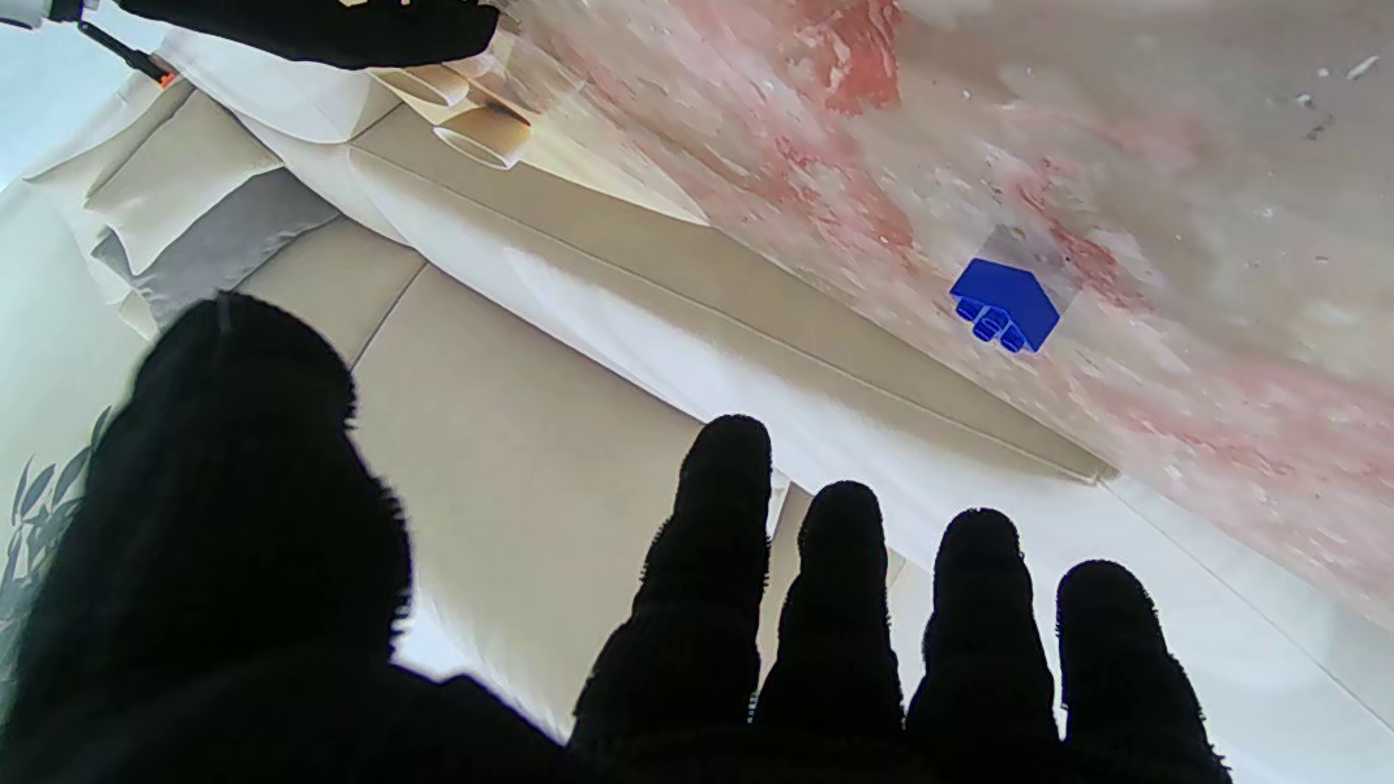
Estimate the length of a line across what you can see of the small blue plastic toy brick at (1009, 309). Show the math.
Physical span ≈ 4.2 cm
Edge pixels: (961, 274), (1047, 337)
Apparent span = √((1047 - 961)² + (337 - 274)²) = 107 px
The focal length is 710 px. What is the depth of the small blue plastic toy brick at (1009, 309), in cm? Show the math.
Distance = focal length × physical span / apparent span = 710 × 4.2 / 107 = 27.9 cm
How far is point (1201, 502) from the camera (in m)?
0.37
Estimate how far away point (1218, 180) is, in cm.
16.7
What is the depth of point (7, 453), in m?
0.65
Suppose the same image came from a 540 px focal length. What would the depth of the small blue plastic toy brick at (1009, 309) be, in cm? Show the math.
Distance = focal length × physical span / apparent span = 540 × 4.2 / 107 = 21.2 cm
